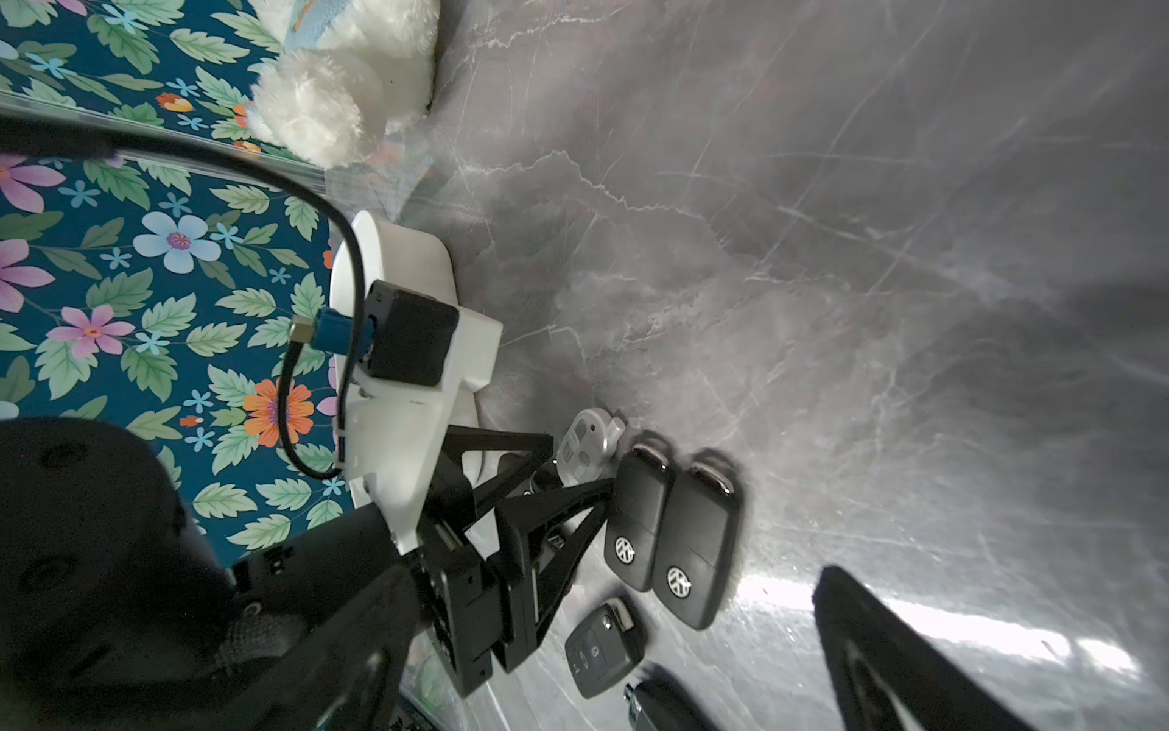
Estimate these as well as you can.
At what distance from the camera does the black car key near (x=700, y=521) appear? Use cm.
approximately 18.1 cm
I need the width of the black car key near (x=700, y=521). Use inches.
approximately 1.3 in
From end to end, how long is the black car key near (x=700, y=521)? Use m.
approximately 0.068 m
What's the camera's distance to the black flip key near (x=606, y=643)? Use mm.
approximately 223 mm
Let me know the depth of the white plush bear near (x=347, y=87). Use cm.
approximately 27.3 cm
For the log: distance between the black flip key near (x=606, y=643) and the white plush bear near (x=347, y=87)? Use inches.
approximately 14.2 in
